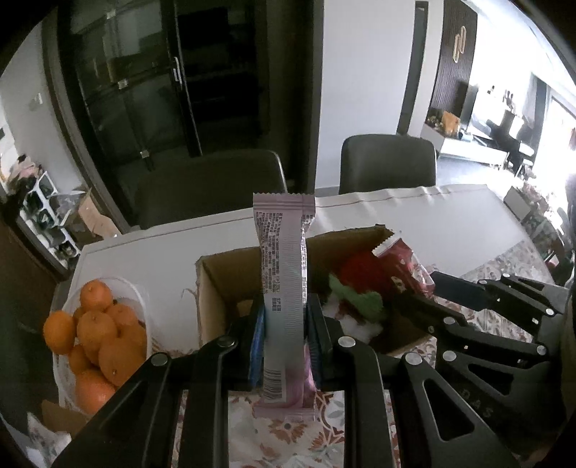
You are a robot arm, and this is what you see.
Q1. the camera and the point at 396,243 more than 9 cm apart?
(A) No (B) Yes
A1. B

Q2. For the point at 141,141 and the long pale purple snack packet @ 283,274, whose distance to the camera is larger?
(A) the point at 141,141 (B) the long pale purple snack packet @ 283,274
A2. A

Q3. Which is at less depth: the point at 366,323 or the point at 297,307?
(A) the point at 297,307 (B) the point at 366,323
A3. A

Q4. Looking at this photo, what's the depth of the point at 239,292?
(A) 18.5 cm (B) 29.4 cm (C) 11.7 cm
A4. B

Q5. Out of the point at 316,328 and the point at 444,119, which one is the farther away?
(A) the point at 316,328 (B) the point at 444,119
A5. B

